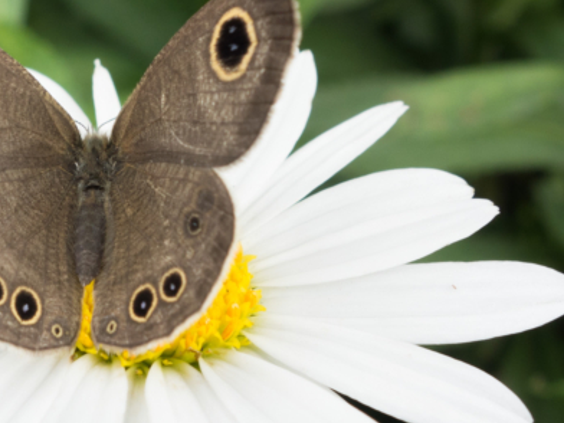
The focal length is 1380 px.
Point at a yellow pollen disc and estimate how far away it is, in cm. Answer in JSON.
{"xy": [200, 331], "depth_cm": 13.2}
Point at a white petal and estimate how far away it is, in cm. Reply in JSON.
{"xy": [435, 299], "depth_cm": 12.7}
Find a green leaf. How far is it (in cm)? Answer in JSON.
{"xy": [478, 120], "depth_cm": 20.3}
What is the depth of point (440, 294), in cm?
12.8
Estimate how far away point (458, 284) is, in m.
0.128
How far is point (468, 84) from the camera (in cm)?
20.7
